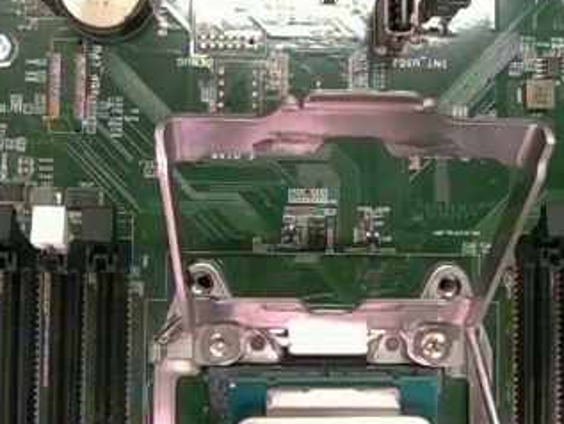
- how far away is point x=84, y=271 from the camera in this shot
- About 15.5 cm
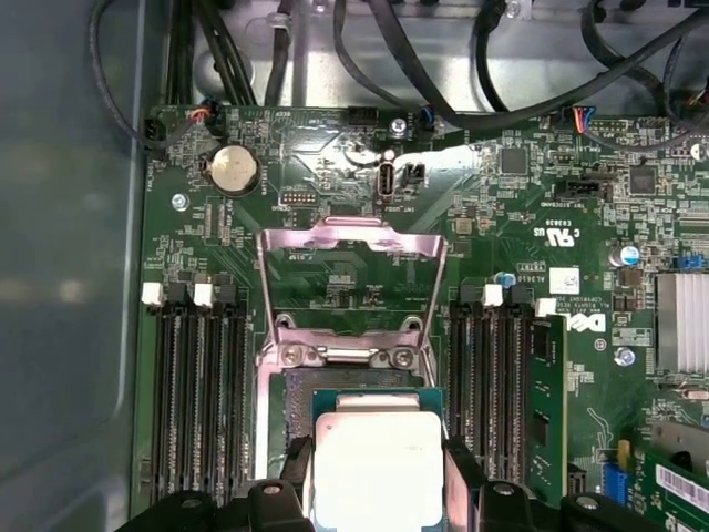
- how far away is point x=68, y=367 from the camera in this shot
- About 14.6 cm
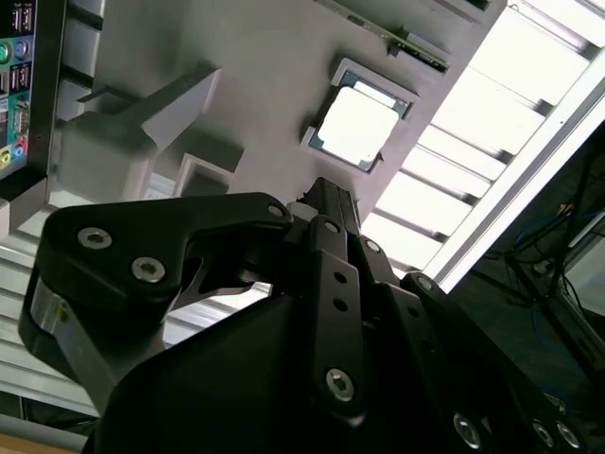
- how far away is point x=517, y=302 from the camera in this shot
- About 139.6 cm
